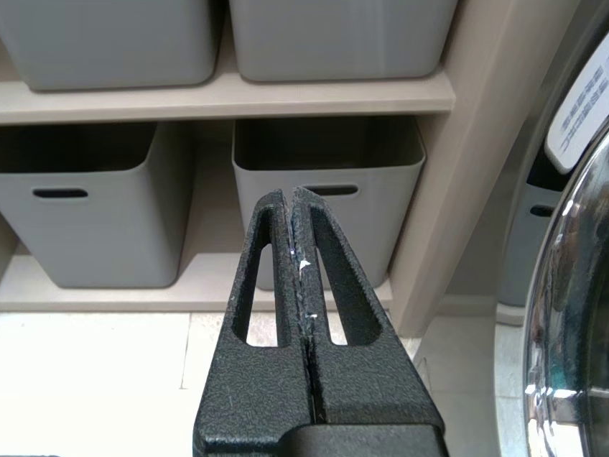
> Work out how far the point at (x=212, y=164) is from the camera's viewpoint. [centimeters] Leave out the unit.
104.9
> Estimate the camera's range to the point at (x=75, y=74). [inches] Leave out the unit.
19.9
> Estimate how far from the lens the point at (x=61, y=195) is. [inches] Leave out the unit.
24.9
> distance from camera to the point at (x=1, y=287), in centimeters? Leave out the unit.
81.3
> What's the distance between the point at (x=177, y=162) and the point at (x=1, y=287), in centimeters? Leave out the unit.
41.0
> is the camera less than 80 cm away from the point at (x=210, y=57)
yep
